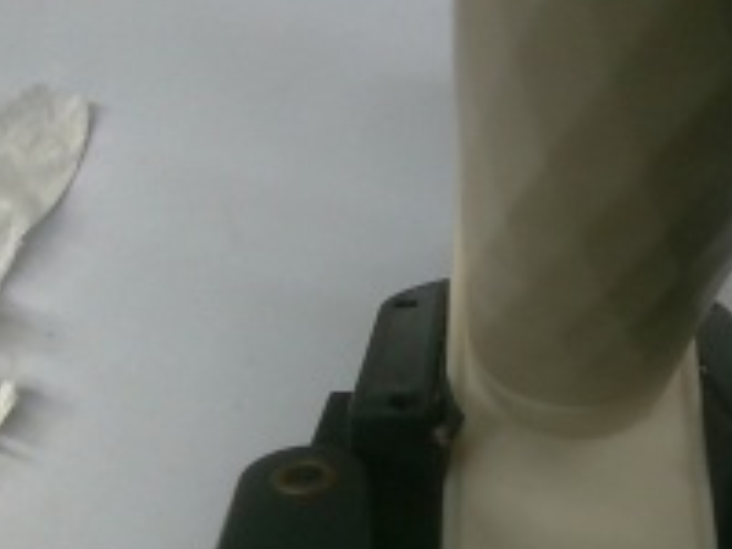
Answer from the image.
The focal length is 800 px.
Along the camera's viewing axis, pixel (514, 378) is 8 centimetres out.
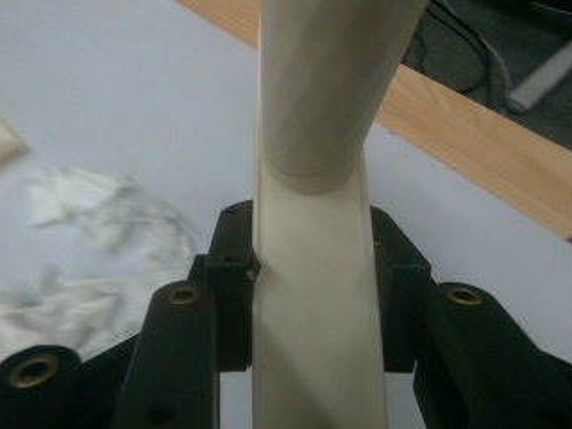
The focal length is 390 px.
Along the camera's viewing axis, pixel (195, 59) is 32 centimetres out.
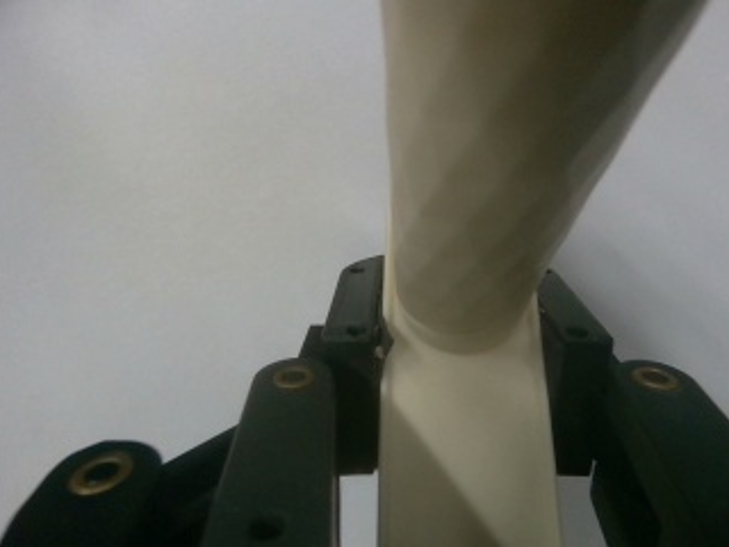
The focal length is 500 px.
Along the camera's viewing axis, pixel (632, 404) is 6 centimetres out.
